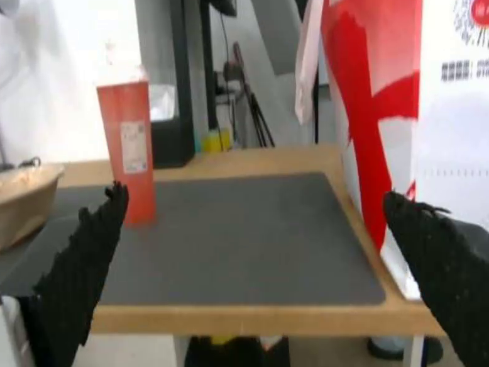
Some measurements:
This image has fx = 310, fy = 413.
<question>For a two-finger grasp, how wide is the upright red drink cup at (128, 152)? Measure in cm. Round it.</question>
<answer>It measures about 6 centimetres.</answer>
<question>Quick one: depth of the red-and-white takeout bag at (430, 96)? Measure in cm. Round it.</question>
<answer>About 26 centimetres from the camera.</answer>
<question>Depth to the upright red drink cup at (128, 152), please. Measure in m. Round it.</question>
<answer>Approximately 0.47 metres.</answer>
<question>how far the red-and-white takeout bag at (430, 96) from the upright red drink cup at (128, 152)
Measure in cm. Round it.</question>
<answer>roughly 39 centimetres</answer>
